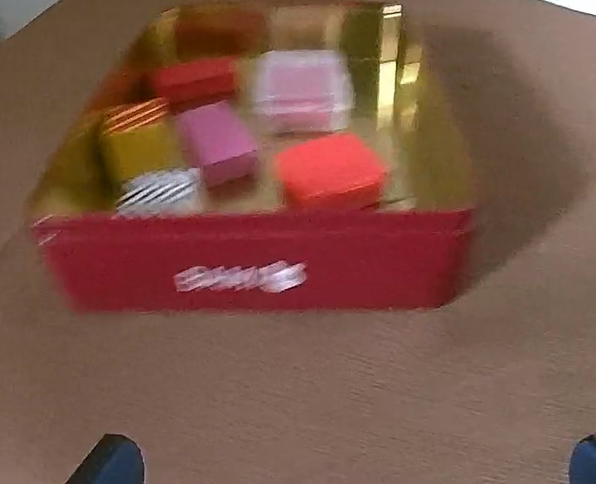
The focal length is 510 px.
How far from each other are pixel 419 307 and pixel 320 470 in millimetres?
90

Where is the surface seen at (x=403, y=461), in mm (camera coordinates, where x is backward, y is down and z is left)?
(-180, 85, -40)

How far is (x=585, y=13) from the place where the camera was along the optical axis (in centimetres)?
50.5

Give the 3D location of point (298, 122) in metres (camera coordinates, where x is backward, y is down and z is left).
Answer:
(-0.323, -0.078, 0.000)

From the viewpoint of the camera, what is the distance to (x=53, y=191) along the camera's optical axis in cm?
22.0

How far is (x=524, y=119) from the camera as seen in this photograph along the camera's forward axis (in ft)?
1.218

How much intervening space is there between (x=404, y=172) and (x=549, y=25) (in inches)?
14.36

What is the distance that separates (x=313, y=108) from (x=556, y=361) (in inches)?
8.31

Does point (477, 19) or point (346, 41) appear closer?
point (346, 41)

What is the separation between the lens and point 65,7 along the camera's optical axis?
1.754ft

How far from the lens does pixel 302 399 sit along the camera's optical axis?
0.656ft

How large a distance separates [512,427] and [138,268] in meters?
0.174

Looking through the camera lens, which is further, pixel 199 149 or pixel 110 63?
pixel 110 63

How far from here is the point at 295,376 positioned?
207 millimetres

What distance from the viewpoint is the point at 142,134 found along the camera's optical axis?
0.873 feet

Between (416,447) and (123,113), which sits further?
(123,113)

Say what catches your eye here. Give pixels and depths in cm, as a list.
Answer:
- red tin (262, 268): 21.0 cm

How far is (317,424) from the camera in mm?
192
